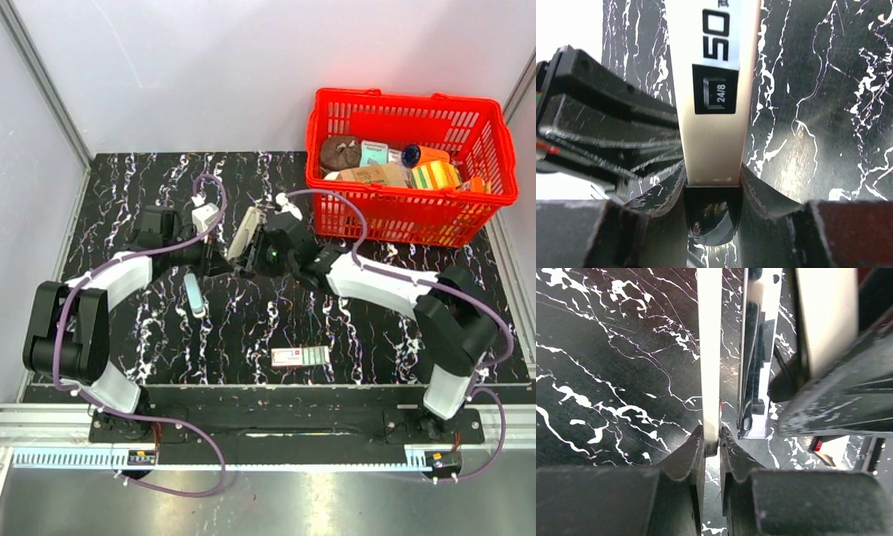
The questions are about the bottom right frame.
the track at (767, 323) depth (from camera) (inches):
4.3
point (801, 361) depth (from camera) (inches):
4.2
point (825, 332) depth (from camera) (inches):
3.5
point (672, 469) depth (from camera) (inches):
3.0
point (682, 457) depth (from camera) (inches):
3.6
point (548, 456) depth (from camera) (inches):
7.2
